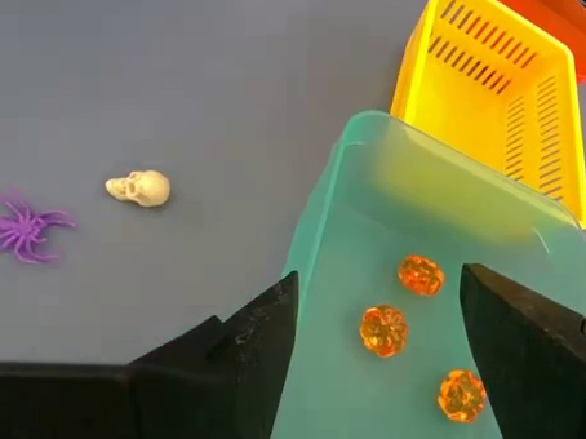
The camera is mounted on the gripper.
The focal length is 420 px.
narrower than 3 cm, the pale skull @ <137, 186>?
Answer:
yes
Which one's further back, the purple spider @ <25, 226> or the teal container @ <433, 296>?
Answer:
the teal container
